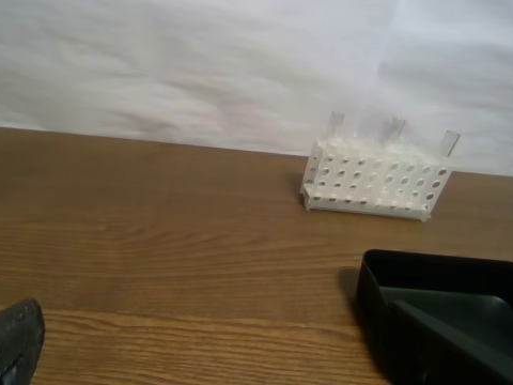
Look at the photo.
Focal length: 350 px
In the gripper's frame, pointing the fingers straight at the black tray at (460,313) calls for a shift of 24 cm right and 18 cm down.
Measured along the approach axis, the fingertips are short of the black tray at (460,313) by 19 cm.
